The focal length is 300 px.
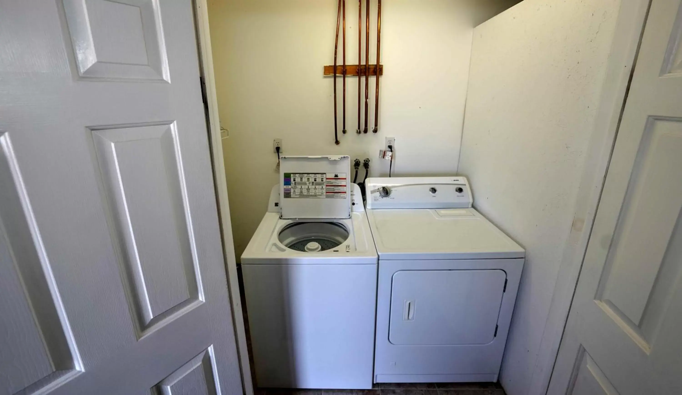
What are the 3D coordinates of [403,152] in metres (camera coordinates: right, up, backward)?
(0.46, 0.33, -2.19)

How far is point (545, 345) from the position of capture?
1.26 metres

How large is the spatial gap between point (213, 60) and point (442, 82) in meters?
1.55

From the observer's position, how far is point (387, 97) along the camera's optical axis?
6.79ft

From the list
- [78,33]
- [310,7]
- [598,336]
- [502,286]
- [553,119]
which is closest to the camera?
[78,33]

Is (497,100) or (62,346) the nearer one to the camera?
(62,346)

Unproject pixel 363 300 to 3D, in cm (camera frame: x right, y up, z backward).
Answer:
(11, -49, -144)

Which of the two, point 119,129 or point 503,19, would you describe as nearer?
point 119,129

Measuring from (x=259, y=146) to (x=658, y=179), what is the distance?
200 cm

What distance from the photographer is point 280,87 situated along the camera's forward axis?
204 centimetres

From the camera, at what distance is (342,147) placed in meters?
2.19

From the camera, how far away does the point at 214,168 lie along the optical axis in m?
0.82

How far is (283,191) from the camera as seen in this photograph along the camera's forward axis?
6.12 ft

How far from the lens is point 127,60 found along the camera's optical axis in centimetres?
60

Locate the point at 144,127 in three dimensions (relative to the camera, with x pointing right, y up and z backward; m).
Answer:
(-0.42, 0.15, -0.64)

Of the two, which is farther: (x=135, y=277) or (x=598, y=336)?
(x=598, y=336)

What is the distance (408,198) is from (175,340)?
1.52 meters

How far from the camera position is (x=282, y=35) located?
1941 mm

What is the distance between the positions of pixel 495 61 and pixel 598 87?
2.60 ft

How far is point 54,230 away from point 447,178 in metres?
1.93

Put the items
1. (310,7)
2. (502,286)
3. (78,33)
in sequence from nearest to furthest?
(78,33) < (502,286) < (310,7)

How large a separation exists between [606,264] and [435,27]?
5.46 feet

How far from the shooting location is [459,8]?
1.91m
